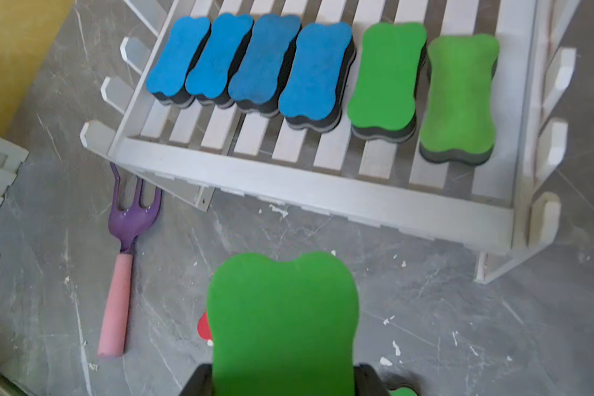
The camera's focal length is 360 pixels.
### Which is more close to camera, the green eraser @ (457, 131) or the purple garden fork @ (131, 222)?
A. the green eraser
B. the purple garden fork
A

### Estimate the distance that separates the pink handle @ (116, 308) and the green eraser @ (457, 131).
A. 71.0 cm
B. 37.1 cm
B

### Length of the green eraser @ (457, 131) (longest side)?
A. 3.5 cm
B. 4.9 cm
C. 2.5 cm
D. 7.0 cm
D

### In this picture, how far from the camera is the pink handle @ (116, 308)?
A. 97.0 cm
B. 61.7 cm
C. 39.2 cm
C

